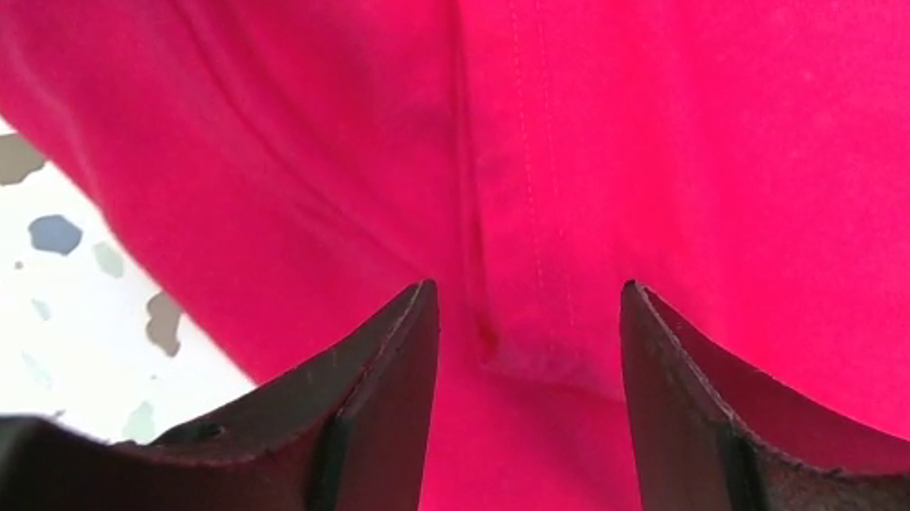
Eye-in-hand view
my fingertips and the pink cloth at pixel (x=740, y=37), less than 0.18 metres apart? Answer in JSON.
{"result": true}
